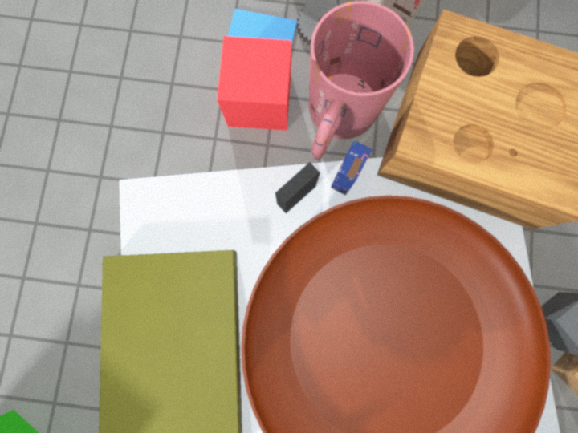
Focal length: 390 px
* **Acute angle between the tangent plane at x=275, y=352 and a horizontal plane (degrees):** 19
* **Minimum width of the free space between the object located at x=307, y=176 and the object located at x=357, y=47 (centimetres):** 0.6
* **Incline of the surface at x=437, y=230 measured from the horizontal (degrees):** 26
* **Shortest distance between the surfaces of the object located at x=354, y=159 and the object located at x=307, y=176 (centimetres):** 1.3
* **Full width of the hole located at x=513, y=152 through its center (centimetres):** 0.7
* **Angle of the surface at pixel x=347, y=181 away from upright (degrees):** 0
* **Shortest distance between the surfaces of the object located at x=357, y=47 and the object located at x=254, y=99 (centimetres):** 1.7
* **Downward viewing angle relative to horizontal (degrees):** 81
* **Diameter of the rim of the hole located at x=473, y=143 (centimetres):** 3.2
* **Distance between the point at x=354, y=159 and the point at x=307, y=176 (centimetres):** 3.9
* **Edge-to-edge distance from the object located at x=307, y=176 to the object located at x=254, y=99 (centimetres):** 5.0
